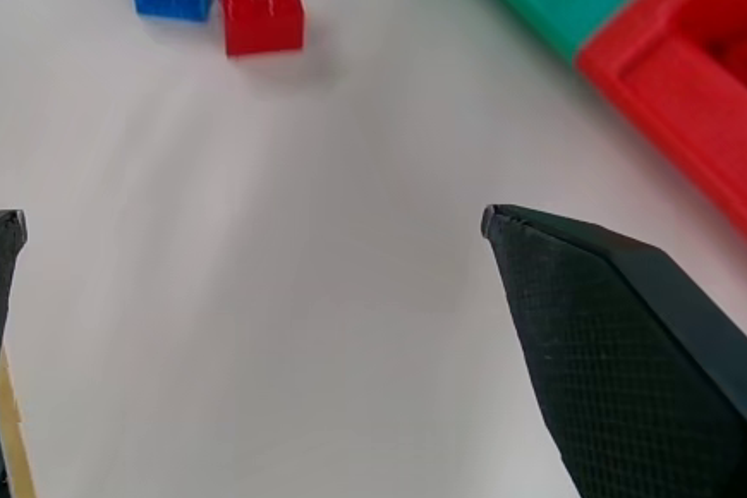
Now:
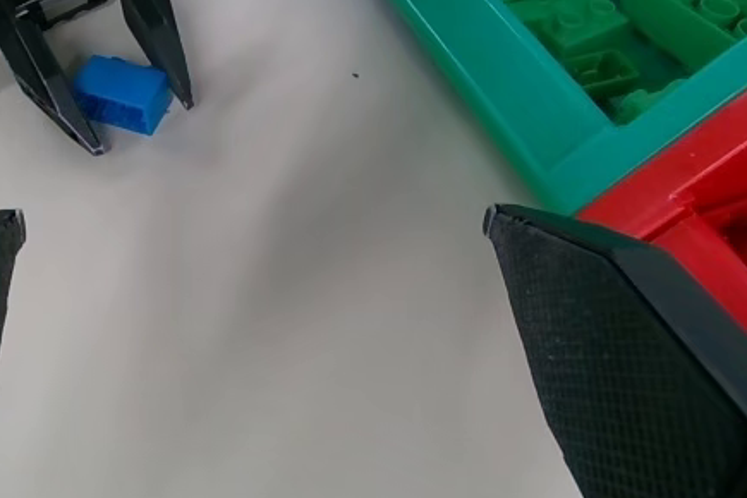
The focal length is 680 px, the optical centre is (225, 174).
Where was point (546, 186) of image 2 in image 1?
[556, 29]
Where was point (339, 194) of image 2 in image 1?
[376, 62]
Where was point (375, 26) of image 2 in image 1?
out of view
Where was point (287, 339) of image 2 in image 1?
[347, 174]
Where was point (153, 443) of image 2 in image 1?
[247, 256]
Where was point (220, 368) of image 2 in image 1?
[294, 198]
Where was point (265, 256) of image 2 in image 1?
[320, 113]
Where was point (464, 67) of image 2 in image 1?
out of view
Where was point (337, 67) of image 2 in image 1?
out of view
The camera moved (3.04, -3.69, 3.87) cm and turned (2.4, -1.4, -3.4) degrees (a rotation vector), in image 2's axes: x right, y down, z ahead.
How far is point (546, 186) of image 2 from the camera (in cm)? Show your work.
Match in image 1: (556, 29)
Lens distortion: small
With the camera's turn undone = (556, 29) rotated by (-2.4, 1.4, 3.4) degrees = (581, 77)
Parallax in y = 77 - 186 = -109 px
Pixels from centre = 77 - 174 = -97 px
Depth = (focal length * move down - pixels from centre * move ahead) / parallax = (680 * (-3.69) - (-97) * 3.87) / (-109) = (-2509.2 - (-375.39)) / (-109) = -2133.81 / (-109) = 19.6 cm
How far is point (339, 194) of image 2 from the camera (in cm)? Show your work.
Match in image 1: (376, 62)
Lens distortion: small
With the camera's turn undone = (376, 62) rotated by (-2.4, 1.4, 3.4) degrees = (398, 100)
Parallax in y = 100 - 194 = -94 px
Pixels from centre = 100 - 174 = -74 px
Depth = (focal length * move down - pixels from centre * move ahead) / parallax = (680 * (-3.69) - (-74) * 3.87) / (-94) = (-2509.2 - (-286.38)) / (-94) = -2222.82 / (-94) = 23.6 cm
